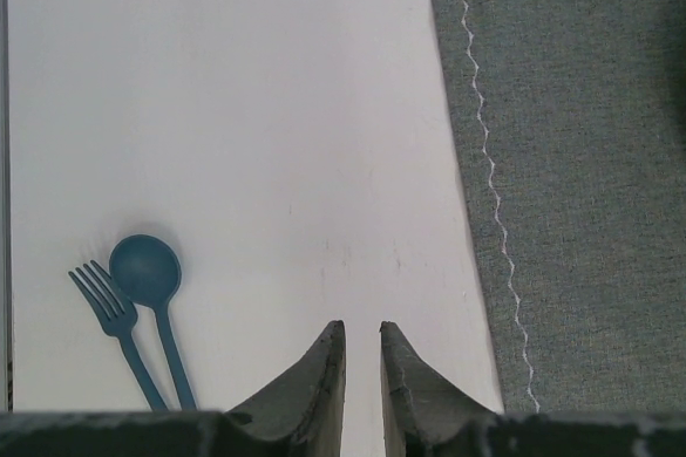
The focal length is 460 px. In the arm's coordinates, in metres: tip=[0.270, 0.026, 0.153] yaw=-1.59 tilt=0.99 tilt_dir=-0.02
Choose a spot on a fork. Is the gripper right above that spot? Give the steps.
Fork: at (103, 297)
Where the gripper would land: (364, 331)
Offset right in the image: about -0.163 m
Offset up in the image: about 0.023 m
Image right, in the arm's axes = (cos(yaw), sin(yaw)) = (cos(-1.59), sin(-1.59)) = (-0.019, -1.000)
Image up, in the arm's axes = (-sin(yaw), cos(yaw)) = (1.000, -0.019)
Move = offset right * image right + offset up * image up = -0.163 * (-0.019, -1.000) + 0.023 * (1.000, -0.019) = (0.026, 0.163) m
Goal = tip + move = (0.270, 0.026) + (0.026, 0.163) = (0.296, 0.189) m
Distance to move = sqrt(0.026^2 + 0.163^2) = 0.165 m
Lined up (within 0.02 m)? 0.165 >= 0.02, so no
